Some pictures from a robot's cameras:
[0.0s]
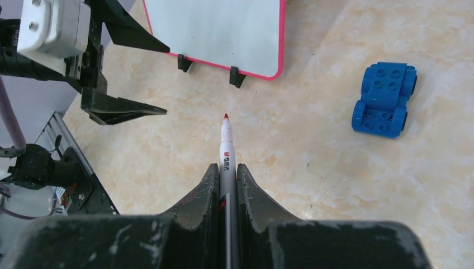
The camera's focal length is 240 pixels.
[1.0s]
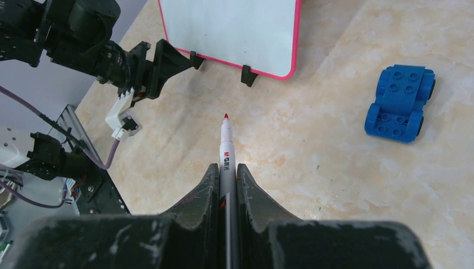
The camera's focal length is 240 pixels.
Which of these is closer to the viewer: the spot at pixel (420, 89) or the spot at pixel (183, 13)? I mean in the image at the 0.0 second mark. The spot at pixel (420, 89)
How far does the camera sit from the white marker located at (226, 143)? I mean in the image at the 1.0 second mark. 157mm
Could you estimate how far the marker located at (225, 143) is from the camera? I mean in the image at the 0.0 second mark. 157mm
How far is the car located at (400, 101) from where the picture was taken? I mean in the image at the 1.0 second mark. 281mm
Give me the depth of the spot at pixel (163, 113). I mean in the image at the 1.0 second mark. 546mm
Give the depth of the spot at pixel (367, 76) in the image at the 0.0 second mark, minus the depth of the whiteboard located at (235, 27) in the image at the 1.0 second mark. -93mm
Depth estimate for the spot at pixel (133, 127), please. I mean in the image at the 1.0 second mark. 391mm
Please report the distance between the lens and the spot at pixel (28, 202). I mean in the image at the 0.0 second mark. 706mm
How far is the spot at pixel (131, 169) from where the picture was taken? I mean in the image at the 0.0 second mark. 530mm
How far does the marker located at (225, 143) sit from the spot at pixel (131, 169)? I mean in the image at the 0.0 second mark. 440mm
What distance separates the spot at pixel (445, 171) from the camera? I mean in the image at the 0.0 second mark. 269mm
